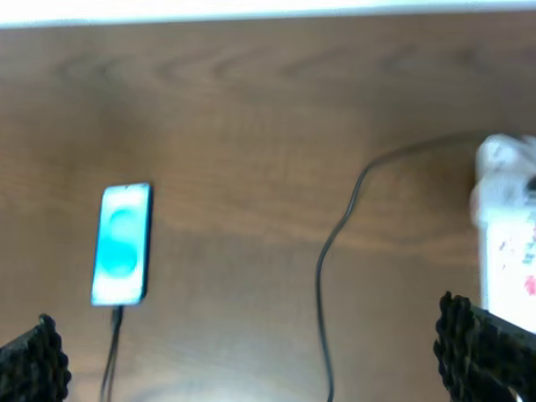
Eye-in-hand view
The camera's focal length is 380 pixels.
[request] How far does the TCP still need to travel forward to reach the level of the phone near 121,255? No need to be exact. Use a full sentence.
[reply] The phone near 121,255 lies ahead of the gripper tips, along the gripper axis, by 14 inches.
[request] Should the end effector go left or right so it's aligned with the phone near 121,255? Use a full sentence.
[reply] To line up with the phone near 121,255, the gripper must shift left.
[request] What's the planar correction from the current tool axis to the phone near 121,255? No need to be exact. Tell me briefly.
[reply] You'd move 6 inches left and 8 inches down.
